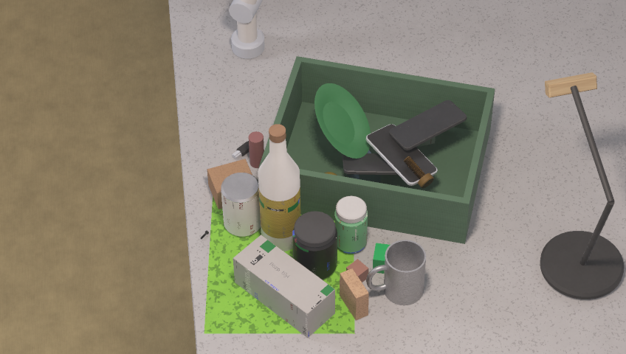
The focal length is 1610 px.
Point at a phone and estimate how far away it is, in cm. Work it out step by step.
Position in the image: (427, 125)
Edge pixels: (396, 141), (459, 108)
Size in pixels = sqrt((459 - 396)**2 + (141 - 108)**2) = 71 px
Actual size ~ 14.4 cm
Distance = focal length * actual size / size in pixels = 1610 * 14.4 / 71 = 326.5 cm
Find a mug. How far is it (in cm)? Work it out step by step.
Position in the image: (401, 273)
Edge pixels: (387, 297), (419, 245)
Size in pixels = sqrt((419 - 387)**2 + (297 - 245)**2) = 61 px
Actual size ~ 11.5 cm
Distance = focal length * actual size / size in pixels = 1610 * 11.5 / 61 = 303.5 cm
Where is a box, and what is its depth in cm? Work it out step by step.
Position in the image: (353, 294)
Edge pixels: (340, 273), (367, 315)
Size in pixels = sqrt((367 - 340)**2 + (315 - 273)**2) = 50 px
Actual size ~ 9.4 cm
Distance = focal length * actual size / size in pixels = 1610 * 9.4 / 50 = 302.7 cm
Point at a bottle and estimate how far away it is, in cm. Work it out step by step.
Position in the image: (279, 192)
Edge pixels: (258, 188), (300, 186)
Size in pixels = sqrt((300 - 258)**2 + (188 - 186)**2) = 42 px
Actual size ~ 7.5 cm
Distance = focal length * actual size / size in pixels = 1610 * 7.5 / 42 = 287.5 cm
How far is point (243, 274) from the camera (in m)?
2.958
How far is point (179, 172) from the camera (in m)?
4.239
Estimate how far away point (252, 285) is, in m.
2.959
